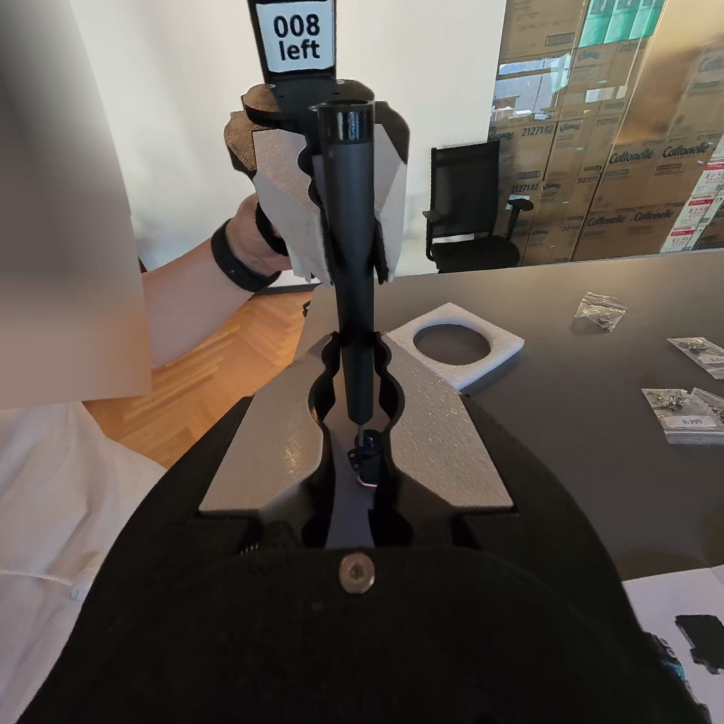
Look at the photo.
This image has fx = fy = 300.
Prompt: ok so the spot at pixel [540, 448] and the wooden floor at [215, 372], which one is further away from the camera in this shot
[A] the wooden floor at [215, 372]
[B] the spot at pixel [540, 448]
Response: A

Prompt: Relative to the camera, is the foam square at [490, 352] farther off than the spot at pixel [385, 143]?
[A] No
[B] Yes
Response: B

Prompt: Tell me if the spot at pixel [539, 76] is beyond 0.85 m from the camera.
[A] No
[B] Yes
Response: B

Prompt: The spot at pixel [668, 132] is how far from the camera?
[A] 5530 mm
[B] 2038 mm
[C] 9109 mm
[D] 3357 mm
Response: B

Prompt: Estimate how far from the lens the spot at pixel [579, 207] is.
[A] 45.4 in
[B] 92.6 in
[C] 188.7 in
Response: B

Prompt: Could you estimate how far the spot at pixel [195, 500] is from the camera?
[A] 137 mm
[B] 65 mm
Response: B

